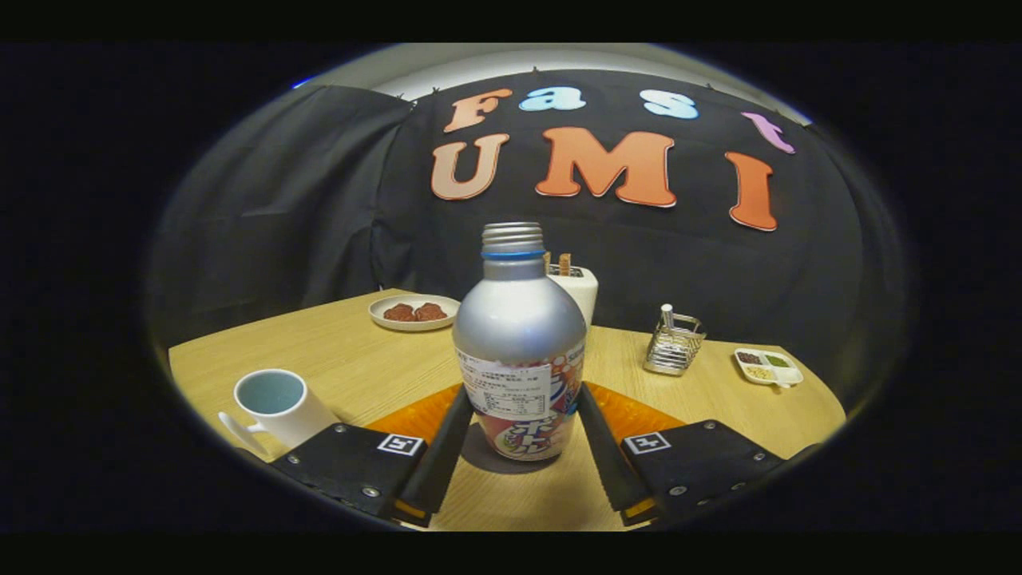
Ranking the orange coaster at (639, 415) and the plate at (413, 326) by depth, the farther comes out as the plate.
From the camera's viewpoint, the farther of the bottle at (520, 351) and the table at (343, 359) is the table.
The bottle at (520, 351) is approximately 5.9 cm in width.
